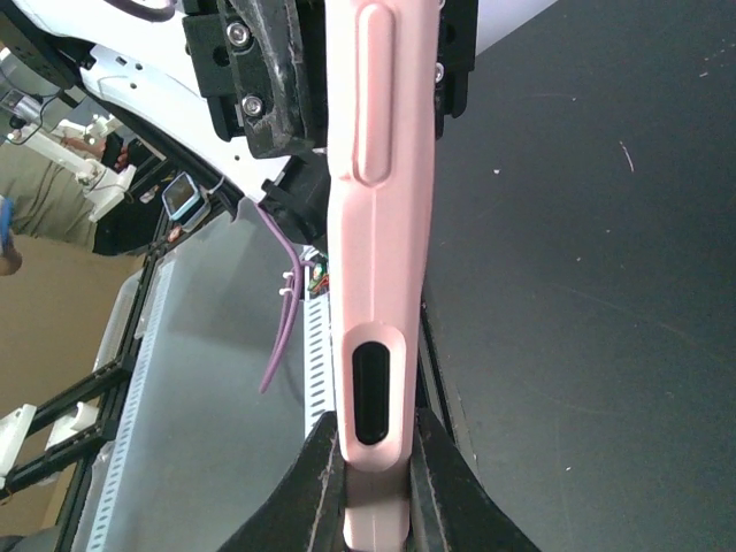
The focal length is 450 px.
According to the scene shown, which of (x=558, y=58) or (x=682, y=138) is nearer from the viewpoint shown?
(x=682, y=138)

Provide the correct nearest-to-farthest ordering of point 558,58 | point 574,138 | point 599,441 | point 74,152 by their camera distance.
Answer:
point 599,441
point 574,138
point 558,58
point 74,152

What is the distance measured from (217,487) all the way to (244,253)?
0.369 metres

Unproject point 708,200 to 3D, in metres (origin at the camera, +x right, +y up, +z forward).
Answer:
(0.270, 0.060, 0.347)

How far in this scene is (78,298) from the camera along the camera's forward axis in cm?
214.4

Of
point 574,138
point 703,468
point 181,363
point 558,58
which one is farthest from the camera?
point 181,363

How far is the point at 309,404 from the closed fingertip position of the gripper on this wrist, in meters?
0.403

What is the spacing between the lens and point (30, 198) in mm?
1392

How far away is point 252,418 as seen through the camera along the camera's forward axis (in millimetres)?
524

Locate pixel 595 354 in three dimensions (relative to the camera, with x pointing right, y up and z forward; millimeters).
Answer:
(175, -59, 338)

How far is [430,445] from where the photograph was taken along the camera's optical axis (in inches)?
2.90

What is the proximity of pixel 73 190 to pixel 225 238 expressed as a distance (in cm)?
90.6

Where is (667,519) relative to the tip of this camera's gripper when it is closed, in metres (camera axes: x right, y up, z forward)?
(0.179, -0.111, 0.170)

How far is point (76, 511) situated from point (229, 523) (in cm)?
34.2

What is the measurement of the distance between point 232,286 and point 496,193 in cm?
42.6

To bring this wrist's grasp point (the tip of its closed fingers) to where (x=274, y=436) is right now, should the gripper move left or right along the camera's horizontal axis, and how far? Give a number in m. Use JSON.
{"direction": "left", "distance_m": 0.100}

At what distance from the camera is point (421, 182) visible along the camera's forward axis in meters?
0.061

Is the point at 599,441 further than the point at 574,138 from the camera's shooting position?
No

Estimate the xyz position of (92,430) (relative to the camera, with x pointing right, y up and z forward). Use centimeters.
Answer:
(-42.2, -23.9, 69.4)

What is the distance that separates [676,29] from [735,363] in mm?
362

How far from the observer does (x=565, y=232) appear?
409 millimetres

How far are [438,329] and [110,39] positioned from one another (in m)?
0.361

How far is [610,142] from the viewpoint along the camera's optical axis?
16.95 inches

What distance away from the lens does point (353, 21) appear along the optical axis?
2.07 inches

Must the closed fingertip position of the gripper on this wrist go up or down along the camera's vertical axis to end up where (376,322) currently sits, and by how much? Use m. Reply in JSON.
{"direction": "up", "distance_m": 0.027}

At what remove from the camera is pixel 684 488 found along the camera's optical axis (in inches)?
10.55
